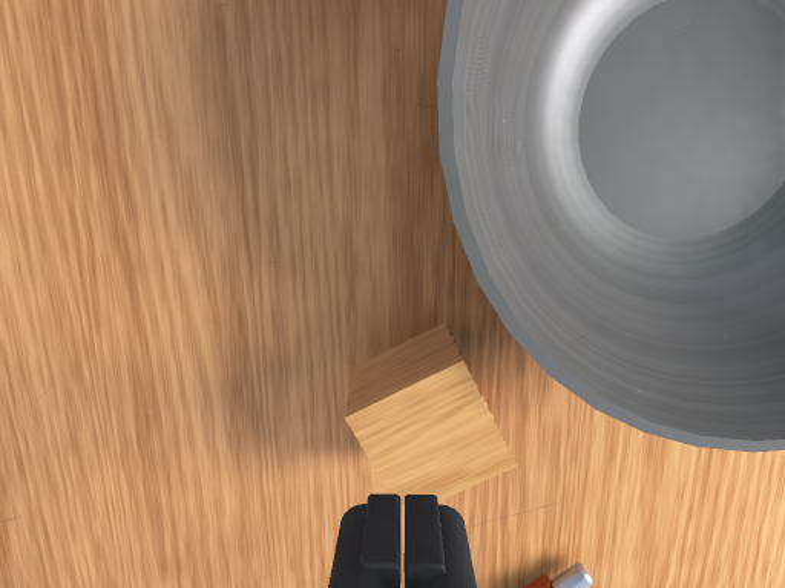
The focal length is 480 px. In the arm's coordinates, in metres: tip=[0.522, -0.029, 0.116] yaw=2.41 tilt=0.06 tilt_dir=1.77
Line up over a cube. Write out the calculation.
Cube: pixel (425, 418)
Spot straight below the gripper: (397, 449)
Offset right in the picture ≈ 0.008 m
Offset up in the picture ≈ 0.010 m
Picture right, in the arm's axes = (cos(yaw), sin(yaw)) = (cos(2.41), sin(2.41)) = (-0.744, 0.668)
Picture up, in the arm's axes = (-sin(yaw), cos(yaw)) = (-0.668, -0.744)
Move = offset right · picture right + offset up · picture up = 0.008 · (-0.744, 0.668) + 0.010 · (-0.668, -0.744) = (-0.013, -0.002) m
Target = tip + move = (0.522, -0.029) + (-0.013, -0.002) = (0.509, -0.031) m
Length of the move = √((-0.013)² + (-0.002)²) = 0.013 m
Lined up before the move (within 0.02 m)? 0.013 < 0.02, so yes
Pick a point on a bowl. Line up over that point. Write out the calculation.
Bowl: pixel (629, 201)
Spot straight below the gripper: (397, 449)
Offset right in the picture ≈ 0.071 m
Offset up in the picture ≈ 0.063 m
Picture right, in the arm's axes = (cos(yaw), sin(yaw)) = (cos(2.41), sin(2.41)) = (-0.744, 0.668)
Picture up, in the arm's axes = (-sin(yaw), cos(yaw)) = (-0.668, -0.744)
Move = offset right · picture right + offset up · picture up = 0.071 · (-0.744, 0.668) + 0.063 · (-0.668, -0.744) = (-0.095, 0.001) m
Target = tip + move = (0.522, -0.029) + (-0.095, 0.001) = (0.427, -0.028) m
Length of the move = √((-0.095)² + 0.001²) = 0.095 m
Lined up before the move (within 0.02 m)? 0.095 ≥ 0.02, so no
